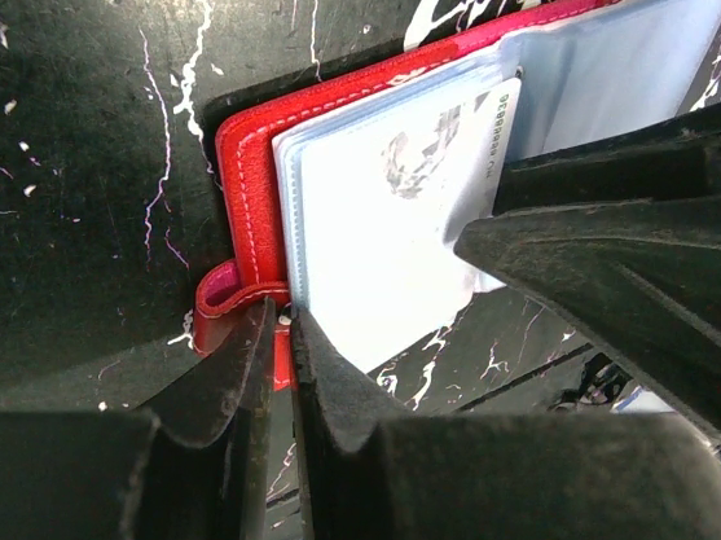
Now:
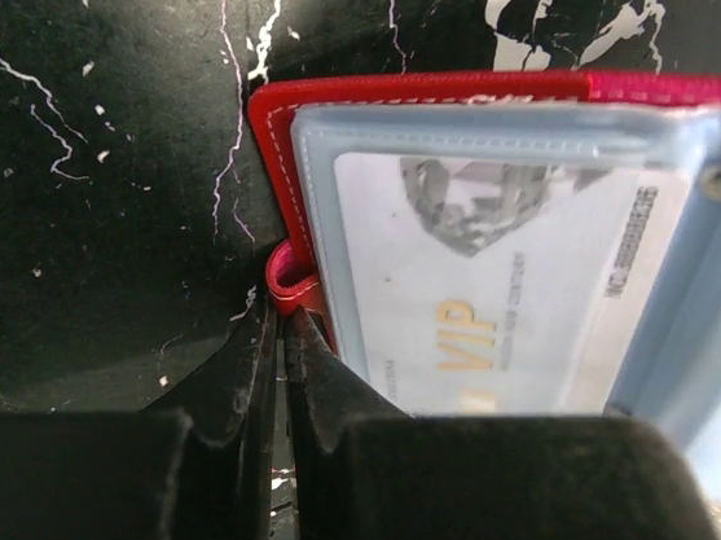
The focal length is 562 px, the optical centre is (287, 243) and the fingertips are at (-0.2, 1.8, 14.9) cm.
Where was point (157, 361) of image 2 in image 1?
[95, 387]
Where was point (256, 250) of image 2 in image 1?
[191, 275]
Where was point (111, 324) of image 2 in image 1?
[46, 353]
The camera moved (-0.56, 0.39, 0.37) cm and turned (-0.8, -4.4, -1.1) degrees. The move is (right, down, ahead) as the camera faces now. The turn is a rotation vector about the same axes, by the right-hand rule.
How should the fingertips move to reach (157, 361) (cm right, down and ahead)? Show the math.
In image 1: (95, 387)
Lens distortion: small
With the camera's turn undone = (95, 387) rotated by (0.8, 4.4, 1.1) degrees = (140, 372)
Shift in x = 140 - 157 = -17 px
Pixels from centre = 140 - 287 = -147 px
Depth = (focal length × move right - pixels from centre × move ahead) / shift = (562 × (-0.56) - (-147) × 0.37) / (-17) = (-314.72 - (-54.39)) / (-17) = -260.33 / (-17) = 15.3 cm
Right of the camera = (x - centre x) × depth / focal length = (157 - 287) × 15.3 / 562 = -3.5 cm
Down from the camera = (y - centre y) × depth / focal length = (361 - 243) × 15.3 / 562 = 3.2 cm
From the fingertips = (right, down, depth) - fingertips = (-3.5, 3.2, 15.3) - (-0.2, 1.8, 14.9) = (-3.3, 1.4, 0.4) cm
Is that point where the fingertips would close? maybe
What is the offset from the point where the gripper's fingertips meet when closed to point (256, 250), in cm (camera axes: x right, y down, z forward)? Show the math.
In image 1: (191, 275)
Lens distortion: small
With the camera's turn undone = (191, 275) rotated by (0.8, 4.4, 1.1) degrees = (234, 265)
Shift in x = 234 - 256 = -22 px
Pixels from centre = 234 - 287 = -53 px
Depth = (focal length × move right - pixels from centre × move ahead) / shift = (562 × (-0.56) - (-53) × 0.37) / (-22) = (-314.72 - (-19.61)) / (-22) = -295.11 / (-22) = 13.4 cm
Right of the camera = (x - centre x) × depth / focal length = (256 - 287) × 13.4 / 562 = -0.7 cm
Down from the camera = (y - centre y) × depth / focal length = (250 - 243) × 13.4 / 562 = 0.2 cm
From the fingertips = (right, down, depth) - fingertips = (-0.7, 0.2, 13.4) - (-0.2, 1.8, 14.9) = (-0.5, -1.6, -1.5) cm
Is that point where the fingertips would close? no
